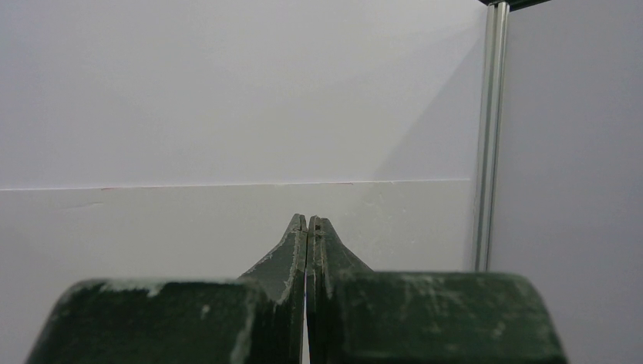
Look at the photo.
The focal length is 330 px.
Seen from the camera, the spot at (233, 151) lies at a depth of 15 in.
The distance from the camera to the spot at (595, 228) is 24 in.
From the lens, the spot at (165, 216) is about 13 in away.
